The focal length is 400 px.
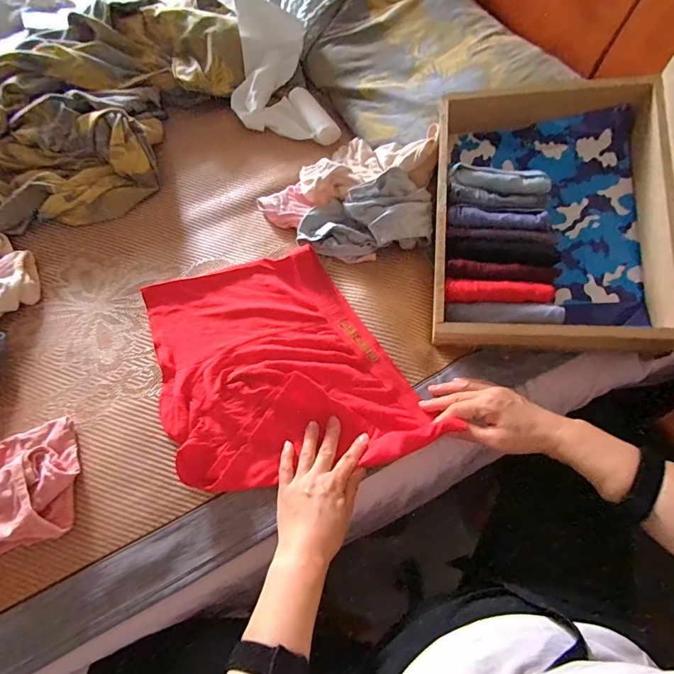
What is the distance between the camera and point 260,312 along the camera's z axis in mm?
576

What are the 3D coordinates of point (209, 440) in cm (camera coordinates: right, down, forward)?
(-15.5, 12.5, 48.5)

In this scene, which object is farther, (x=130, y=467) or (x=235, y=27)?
(x=235, y=27)

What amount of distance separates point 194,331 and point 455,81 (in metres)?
0.60

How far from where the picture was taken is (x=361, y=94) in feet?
2.46

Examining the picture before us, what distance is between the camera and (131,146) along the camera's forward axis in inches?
25.93

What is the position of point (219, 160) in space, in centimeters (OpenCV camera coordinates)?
(-21.7, -32.6, 74.0)

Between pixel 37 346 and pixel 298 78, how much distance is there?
680 millimetres

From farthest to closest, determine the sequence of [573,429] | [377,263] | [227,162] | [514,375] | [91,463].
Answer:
[227,162] > [377,263] > [514,375] > [91,463] > [573,429]

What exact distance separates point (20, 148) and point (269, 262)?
476mm

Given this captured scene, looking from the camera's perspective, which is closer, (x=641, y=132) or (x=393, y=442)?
(x=393, y=442)

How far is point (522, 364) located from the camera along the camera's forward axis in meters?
0.55

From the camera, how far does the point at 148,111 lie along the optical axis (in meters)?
0.74

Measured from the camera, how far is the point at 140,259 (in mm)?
646

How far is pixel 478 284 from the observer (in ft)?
1.69

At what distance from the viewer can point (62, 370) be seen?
552mm

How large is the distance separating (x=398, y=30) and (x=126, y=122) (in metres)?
0.53

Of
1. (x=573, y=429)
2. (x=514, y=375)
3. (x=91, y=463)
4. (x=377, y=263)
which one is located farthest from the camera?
(x=377, y=263)

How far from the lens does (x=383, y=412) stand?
0.52 m

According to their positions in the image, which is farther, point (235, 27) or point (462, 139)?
point (235, 27)

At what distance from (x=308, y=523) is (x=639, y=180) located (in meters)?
0.64

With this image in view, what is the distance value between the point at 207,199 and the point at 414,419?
0.51 metres

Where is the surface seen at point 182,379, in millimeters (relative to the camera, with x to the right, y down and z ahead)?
(-202, 56, 524)
